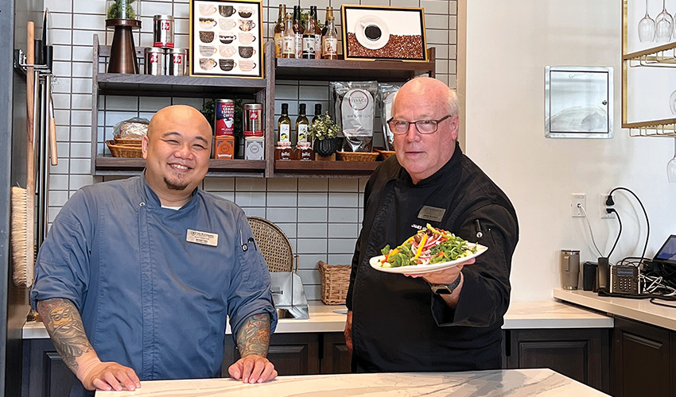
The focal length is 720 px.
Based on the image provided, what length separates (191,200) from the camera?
7.04 feet

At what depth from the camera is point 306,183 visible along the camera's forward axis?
139 inches

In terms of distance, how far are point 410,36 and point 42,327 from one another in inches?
77.3

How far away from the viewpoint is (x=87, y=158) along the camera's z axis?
3307 mm

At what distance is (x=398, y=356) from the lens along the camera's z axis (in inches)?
81.0

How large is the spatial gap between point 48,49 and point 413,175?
4.94 ft

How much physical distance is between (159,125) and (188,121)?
8 centimetres

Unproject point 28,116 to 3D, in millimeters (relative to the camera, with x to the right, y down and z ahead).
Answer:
(-1163, -309, 2715)

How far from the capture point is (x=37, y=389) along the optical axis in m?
2.75

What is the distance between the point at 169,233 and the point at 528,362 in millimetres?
1680

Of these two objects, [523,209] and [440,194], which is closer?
[440,194]

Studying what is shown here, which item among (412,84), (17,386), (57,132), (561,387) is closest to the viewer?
(561,387)

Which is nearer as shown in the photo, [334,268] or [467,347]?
[467,347]

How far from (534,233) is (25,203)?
2221 millimetres

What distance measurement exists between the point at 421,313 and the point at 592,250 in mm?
1738

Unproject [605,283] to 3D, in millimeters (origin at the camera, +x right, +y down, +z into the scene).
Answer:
(1192, 377, 3223)

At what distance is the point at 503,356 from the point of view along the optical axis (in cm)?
301

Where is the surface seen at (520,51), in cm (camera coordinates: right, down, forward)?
(86, -70, 342)

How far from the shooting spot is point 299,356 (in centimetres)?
295

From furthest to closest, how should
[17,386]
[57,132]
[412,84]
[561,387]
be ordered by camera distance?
[57,132] > [17,386] > [412,84] > [561,387]

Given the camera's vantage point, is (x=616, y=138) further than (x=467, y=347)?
Yes

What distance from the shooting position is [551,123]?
3.43 metres

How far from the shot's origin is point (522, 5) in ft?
11.2
